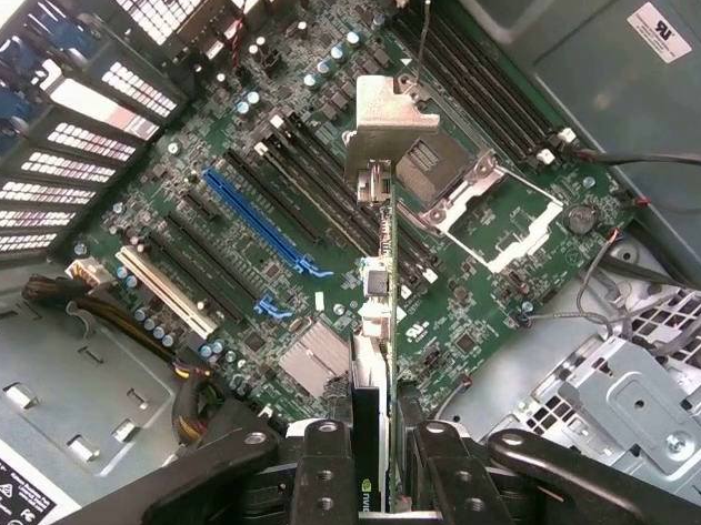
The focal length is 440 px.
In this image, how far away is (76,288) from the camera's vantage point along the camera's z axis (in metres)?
0.267

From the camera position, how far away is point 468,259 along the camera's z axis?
32.4cm

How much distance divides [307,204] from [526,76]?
7.09 inches

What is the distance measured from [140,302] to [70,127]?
137 millimetres

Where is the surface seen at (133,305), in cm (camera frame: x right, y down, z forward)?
(-16.0, 3.2, 32.0)

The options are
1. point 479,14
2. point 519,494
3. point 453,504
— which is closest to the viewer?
point 453,504

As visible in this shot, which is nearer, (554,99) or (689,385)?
(689,385)

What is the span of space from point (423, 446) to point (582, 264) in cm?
27.6

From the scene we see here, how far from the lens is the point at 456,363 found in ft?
1.087

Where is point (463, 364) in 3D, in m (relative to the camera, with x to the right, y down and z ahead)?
(0.086, 0.078, 0.332)

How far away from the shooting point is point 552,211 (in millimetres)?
272

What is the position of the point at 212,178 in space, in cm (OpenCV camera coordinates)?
(-9.7, -5.9, 30.7)

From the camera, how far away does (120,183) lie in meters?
0.312

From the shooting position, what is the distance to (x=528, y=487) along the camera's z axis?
3.95 inches

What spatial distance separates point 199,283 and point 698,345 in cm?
33.8

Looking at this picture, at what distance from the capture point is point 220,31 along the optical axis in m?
0.289

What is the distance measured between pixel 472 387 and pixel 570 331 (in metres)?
0.090

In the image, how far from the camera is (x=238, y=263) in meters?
0.319

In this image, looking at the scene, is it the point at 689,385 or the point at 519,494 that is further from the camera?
the point at 689,385

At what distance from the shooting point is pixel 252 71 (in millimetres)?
306

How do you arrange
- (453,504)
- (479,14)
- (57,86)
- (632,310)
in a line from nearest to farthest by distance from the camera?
1. (453,504)
2. (57,86)
3. (479,14)
4. (632,310)

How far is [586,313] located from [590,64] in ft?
0.491
